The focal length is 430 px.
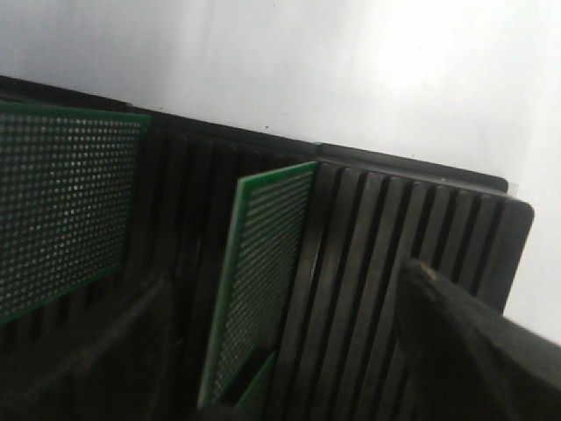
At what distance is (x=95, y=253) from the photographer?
15.0 centimetres

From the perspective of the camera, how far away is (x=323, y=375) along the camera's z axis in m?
0.177

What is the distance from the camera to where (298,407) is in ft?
0.586

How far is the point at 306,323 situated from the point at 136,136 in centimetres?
9.8

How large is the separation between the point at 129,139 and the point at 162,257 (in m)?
0.047

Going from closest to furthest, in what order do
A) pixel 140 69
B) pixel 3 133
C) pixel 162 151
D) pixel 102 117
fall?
pixel 3 133, pixel 102 117, pixel 162 151, pixel 140 69

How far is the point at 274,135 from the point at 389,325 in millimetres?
93

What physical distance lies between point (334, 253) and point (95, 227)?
0.290 ft

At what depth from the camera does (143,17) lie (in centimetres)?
19.1

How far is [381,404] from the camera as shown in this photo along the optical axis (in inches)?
7.12

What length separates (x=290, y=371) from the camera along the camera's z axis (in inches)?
6.97

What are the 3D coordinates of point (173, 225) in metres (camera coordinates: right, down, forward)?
(-0.042, 0.013, 0.166)

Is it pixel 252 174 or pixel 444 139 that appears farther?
pixel 444 139

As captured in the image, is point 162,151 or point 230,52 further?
point 230,52

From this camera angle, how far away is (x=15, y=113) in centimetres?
10.6

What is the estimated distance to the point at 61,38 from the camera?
0.619ft

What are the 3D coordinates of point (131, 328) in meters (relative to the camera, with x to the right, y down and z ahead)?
(-0.030, 0.028, 0.087)

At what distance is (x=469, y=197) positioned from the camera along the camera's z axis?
0.170m

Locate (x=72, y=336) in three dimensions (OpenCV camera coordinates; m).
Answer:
(-0.037, 0.026, 0.077)

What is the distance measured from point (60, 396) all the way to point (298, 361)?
124 millimetres

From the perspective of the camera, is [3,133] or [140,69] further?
[140,69]

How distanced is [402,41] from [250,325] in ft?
0.478

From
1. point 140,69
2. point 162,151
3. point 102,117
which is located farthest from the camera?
point 140,69
